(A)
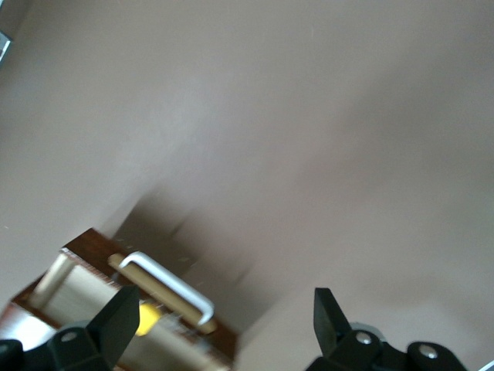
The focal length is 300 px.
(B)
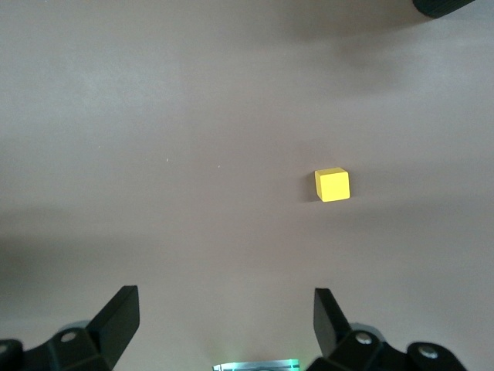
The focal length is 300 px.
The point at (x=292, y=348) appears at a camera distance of 66.3 centimeters.
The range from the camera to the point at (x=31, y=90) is 54.2 centimeters.
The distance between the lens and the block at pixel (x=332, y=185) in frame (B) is 52.8 centimeters.
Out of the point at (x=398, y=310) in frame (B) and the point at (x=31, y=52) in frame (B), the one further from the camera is the point at (x=398, y=310) in frame (B).
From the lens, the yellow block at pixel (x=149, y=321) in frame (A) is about 46.9 centimeters away.
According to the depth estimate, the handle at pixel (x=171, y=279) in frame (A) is 47.3 centimeters from the camera.
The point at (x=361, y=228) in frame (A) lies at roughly 58.1 centimeters from the camera.
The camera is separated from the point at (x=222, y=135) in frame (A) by 55.2 centimeters.
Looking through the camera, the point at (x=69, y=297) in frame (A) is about 52.5 centimeters away.
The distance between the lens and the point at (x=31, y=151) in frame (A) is 59.1 centimeters.
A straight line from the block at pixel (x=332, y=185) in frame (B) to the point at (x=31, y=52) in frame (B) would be 58.4 centimeters long.
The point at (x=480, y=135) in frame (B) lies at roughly 55.1 centimeters from the camera.
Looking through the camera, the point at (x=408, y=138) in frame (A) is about 52.7 centimeters away.
